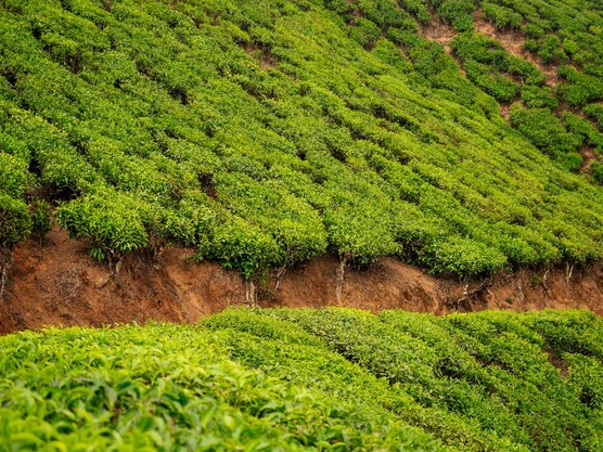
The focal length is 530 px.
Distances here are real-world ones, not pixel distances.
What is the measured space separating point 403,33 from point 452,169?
824 inches

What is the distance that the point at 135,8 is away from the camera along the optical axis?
25878 mm

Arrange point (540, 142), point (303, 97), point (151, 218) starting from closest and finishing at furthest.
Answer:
point (151, 218), point (303, 97), point (540, 142)

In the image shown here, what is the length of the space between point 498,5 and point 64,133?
44373mm

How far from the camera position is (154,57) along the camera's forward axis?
75.0 ft

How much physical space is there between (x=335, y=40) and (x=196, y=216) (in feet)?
86.6

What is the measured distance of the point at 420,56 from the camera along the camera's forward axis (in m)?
42.1

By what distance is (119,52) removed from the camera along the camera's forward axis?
21.9 meters

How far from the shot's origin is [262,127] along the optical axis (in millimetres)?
22805

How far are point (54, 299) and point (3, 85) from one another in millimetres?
7685

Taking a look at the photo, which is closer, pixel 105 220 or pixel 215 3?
pixel 105 220

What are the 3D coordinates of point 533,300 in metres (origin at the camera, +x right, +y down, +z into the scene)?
(10.11, 3.27, 22.72)

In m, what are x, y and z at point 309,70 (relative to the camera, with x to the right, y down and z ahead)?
(0.47, -8.89, 30.12)

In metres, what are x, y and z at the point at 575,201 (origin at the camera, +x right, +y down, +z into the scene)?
(15.98, -1.45, 30.32)

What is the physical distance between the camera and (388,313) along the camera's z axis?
15.6 meters

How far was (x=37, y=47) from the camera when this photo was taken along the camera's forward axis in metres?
19.0

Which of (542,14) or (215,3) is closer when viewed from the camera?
(215,3)

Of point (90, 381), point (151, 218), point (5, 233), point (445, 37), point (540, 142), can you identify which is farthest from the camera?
point (445, 37)

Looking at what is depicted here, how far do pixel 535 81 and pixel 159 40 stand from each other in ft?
101

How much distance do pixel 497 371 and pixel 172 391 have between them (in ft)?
39.3

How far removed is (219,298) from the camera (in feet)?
49.0

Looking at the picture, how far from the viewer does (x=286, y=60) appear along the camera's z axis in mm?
30040

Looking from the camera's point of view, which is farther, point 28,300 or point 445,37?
point 445,37
